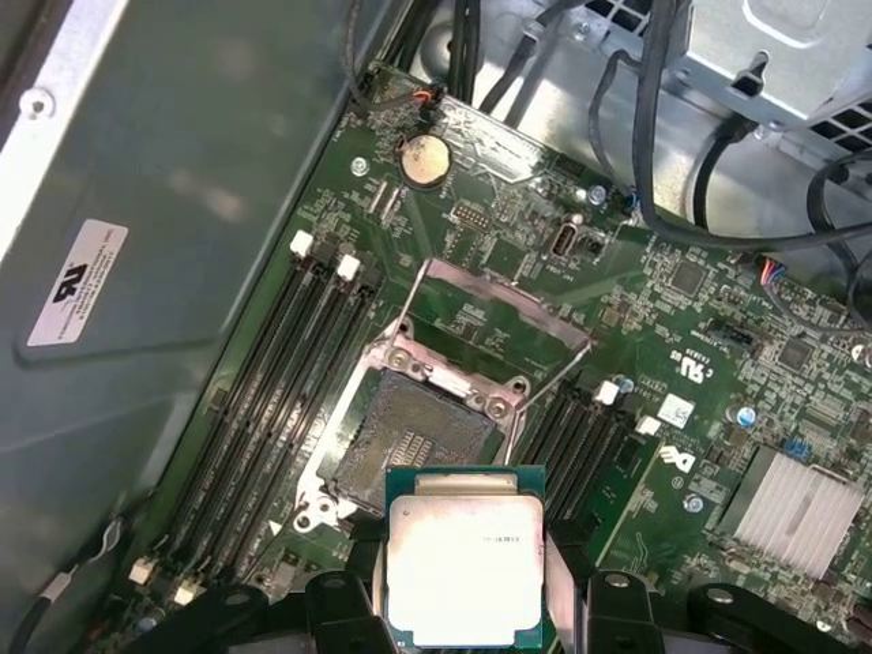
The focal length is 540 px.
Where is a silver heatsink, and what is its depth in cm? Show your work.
Pixel: (792, 511)
Endpoints: (742, 486), (842, 536)
Span in pixels = sqrt((842 - 742)^2 + (536 - 486)^2) = 112 px
Real span: about 4.8 cm
Depth = focal length * real span / span in pixels = 540 * 4.8 / 112 = 23.1 cm
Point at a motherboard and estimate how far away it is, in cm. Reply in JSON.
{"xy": [465, 303], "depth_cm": 23.2}
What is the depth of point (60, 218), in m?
0.103
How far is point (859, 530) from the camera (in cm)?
24.1
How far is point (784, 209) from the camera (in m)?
0.247
